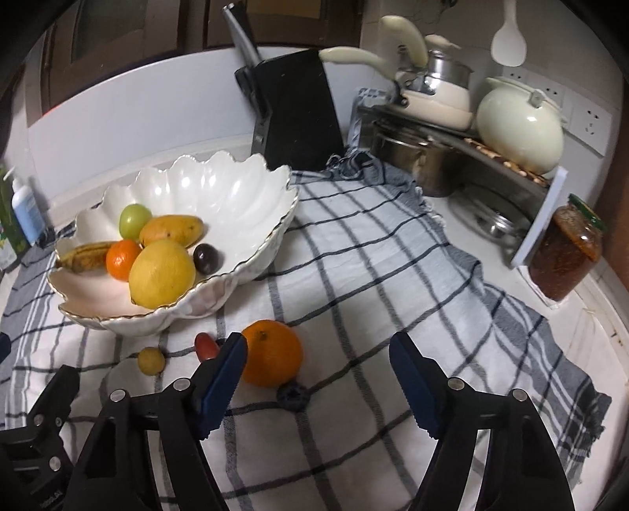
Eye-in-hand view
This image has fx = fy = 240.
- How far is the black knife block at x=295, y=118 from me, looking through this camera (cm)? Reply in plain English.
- Somewhere near 32.7 cm.
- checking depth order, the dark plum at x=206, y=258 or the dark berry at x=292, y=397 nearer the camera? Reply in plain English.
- I'd say the dark berry.
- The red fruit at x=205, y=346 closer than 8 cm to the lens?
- No.
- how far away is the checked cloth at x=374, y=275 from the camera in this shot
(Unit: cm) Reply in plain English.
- Its depth is about 24.3 cm.
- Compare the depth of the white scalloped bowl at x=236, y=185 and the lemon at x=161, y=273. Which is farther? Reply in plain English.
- The white scalloped bowl.
